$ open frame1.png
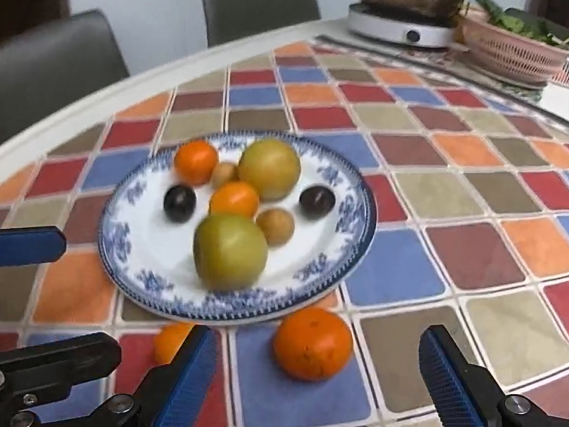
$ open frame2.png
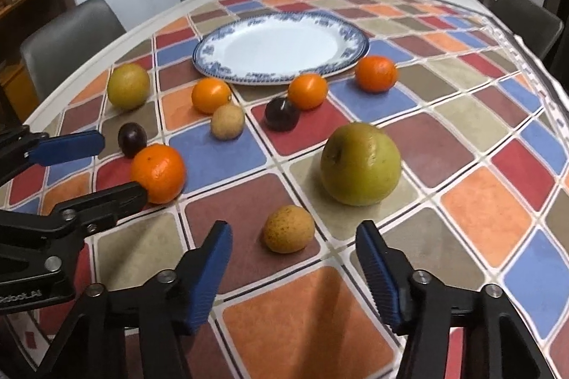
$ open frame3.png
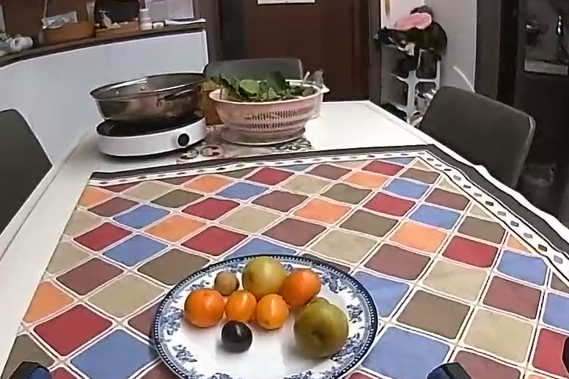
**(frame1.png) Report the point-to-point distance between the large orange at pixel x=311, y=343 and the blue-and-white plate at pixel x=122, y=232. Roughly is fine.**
That's roughly 0.17 metres.

